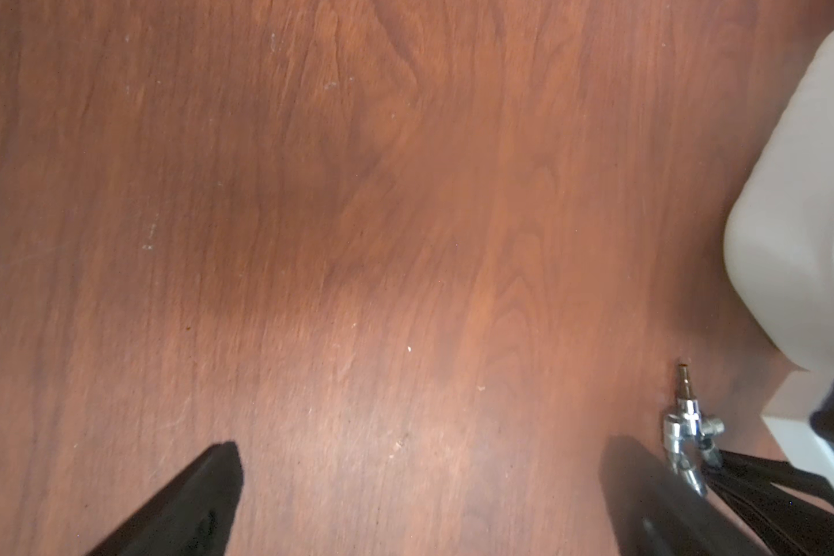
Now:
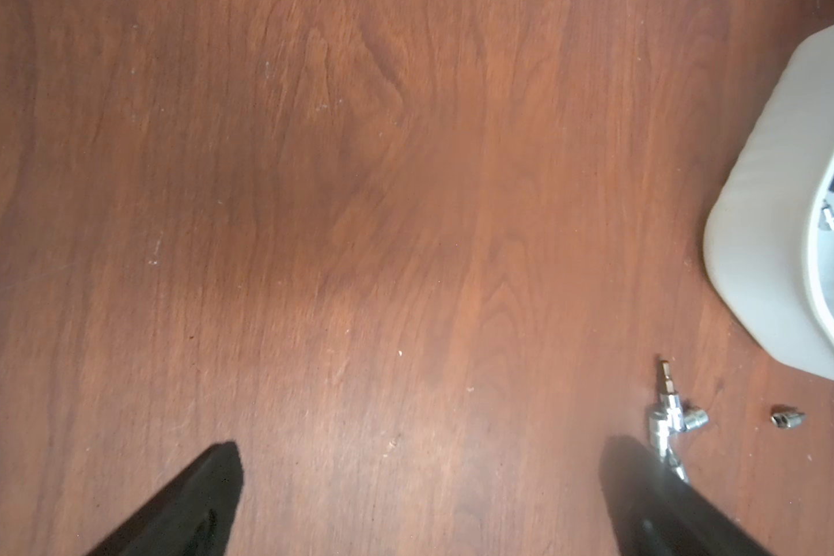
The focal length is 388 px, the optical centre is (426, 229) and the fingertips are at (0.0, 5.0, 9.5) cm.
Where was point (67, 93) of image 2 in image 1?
[55, 60]
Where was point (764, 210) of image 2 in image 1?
[789, 206]
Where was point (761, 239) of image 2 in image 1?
[787, 236]
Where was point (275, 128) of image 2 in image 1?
[280, 106]
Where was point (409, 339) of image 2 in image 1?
[419, 334]
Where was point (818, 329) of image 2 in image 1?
out of view
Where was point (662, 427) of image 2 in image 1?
[676, 430]
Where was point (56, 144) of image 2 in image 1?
[42, 116]
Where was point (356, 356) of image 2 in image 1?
[362, 352]
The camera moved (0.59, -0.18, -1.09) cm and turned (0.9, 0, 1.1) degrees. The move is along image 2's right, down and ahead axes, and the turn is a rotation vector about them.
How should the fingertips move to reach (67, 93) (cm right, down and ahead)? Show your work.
Same point in image 1: (55, 60)
Lens distortion: small, but non-square pixels can throw off triangulation
Estimated depth ≈ 14.1 cm
Right of the camera ≈ -13.1 cm
Down from the camera ≈ -4.7 cm
Offset = (right, down, depth) - fingertips = (-13.1, -4.7, 14.1) - (0.0, 5.0, 9.5) = (-13.1, -9.7, 4.6) cm
Is that point where the fingertips would close? no
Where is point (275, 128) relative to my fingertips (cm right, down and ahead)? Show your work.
Same point in image 1: (280, 106)
Lens distortion: small, but non-square pixels can throw off triangulation
Estimated depth ≈ 16.6 cm
Right of the camera ≈ -6.5 cm
Down from the camera ≈ -4.0 cm
Offset = (right, down, depth) - fingertips = (-6.5, -4.0, 16.6) - (0.0, 5.0, 9.5) = (-6.5, -9.0, 7.1) cm
Is that point where the fingertips would close? no
